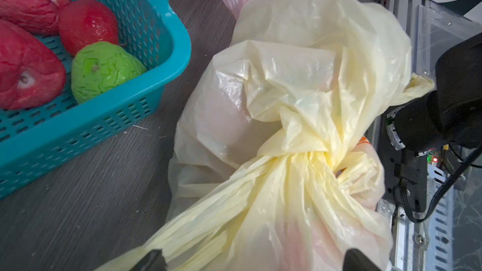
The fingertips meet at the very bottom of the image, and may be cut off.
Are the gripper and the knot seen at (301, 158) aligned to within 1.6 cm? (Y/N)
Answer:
N
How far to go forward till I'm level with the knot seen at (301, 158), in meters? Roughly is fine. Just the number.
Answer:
0.04
